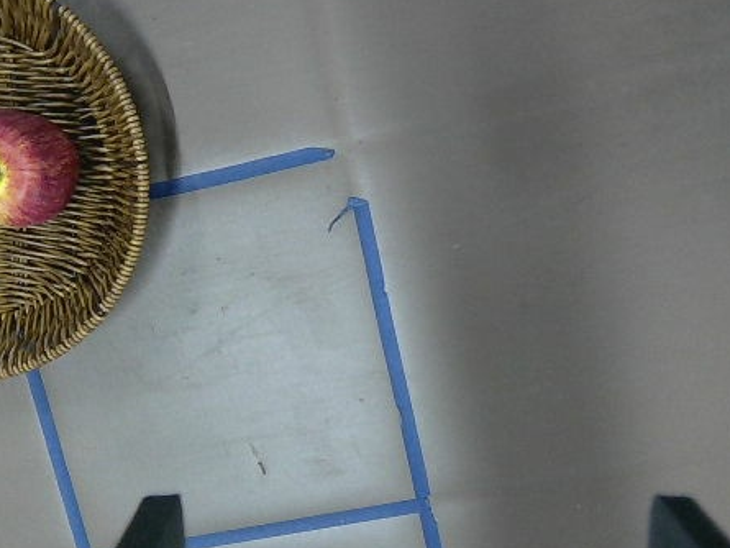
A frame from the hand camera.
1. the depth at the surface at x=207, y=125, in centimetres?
47.0 centimetres
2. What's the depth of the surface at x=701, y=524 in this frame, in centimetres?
12.5 centimetres
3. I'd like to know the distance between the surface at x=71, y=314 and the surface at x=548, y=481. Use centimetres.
32.4 centimetres
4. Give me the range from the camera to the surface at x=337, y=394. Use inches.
19.7 inches
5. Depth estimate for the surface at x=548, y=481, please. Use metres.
0.501 metres
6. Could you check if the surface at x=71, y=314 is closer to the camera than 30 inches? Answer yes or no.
Yes
